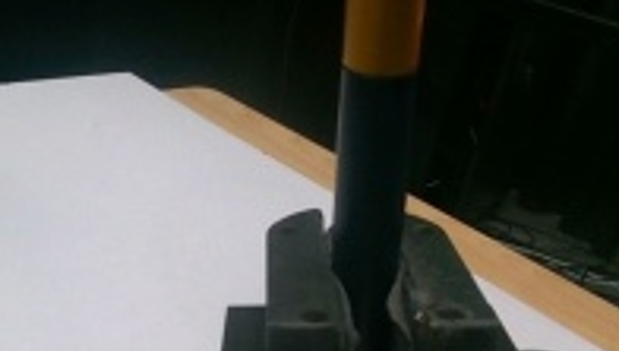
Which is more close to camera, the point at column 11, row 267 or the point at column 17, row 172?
The point at column 11, row 267
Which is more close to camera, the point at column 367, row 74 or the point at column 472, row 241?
The point at column 367, row 74
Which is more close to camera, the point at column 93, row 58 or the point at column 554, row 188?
The point at column 93, row 58
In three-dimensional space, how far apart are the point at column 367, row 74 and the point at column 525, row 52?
153.4 cm
